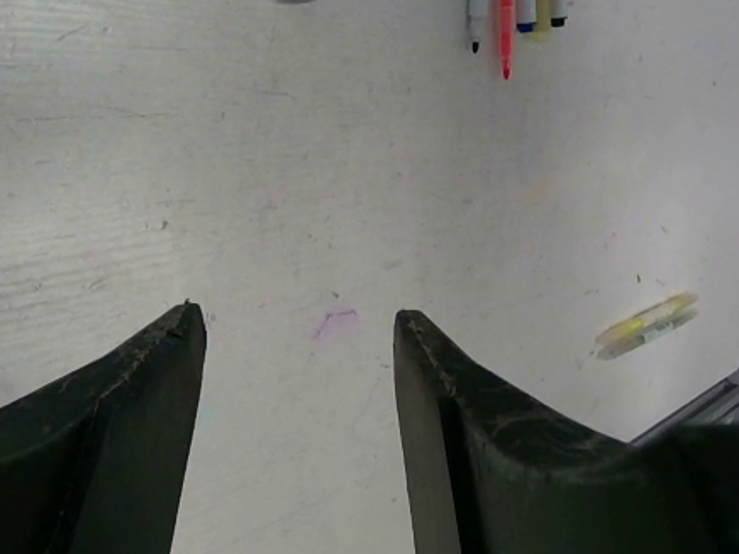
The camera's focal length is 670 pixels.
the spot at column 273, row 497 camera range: 31.3 cm
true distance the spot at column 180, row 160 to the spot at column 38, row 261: 6.0 cm
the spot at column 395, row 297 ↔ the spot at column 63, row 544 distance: 26.8 cm
